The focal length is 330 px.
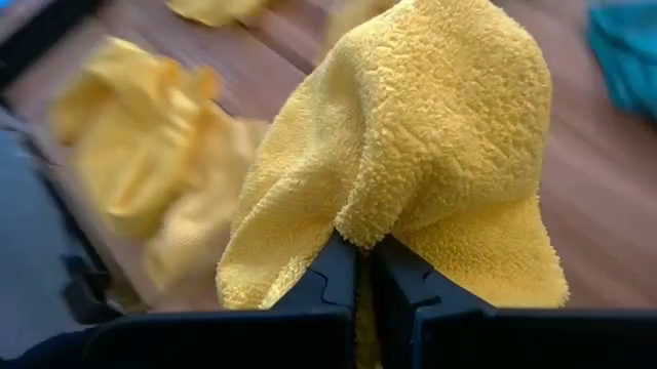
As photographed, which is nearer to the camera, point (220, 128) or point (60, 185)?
point (220, 128)

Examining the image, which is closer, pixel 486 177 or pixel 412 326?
pixel 412 326

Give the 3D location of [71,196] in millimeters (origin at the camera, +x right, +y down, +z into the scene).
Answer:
(-321, 12, 407)

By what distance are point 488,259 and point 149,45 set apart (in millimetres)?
529

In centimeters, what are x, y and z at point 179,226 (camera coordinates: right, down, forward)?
(-14.9, 3.9, 32.3)

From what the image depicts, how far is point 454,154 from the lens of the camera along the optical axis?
0.08 metres

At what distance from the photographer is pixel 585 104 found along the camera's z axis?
327 mm

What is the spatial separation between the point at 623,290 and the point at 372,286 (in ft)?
0.99

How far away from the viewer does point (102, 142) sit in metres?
0.38

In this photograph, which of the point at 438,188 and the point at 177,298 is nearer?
the point at 438,188

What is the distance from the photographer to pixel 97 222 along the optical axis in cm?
38.9

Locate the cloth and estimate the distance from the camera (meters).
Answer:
[440,122], 0.084 meters

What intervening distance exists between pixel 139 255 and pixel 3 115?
333mm

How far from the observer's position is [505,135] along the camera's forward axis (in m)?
0.09

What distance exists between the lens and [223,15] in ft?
1.46

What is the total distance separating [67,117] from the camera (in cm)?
39.7

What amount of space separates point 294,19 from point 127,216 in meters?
0.31

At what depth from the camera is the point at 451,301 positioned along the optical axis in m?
0.06
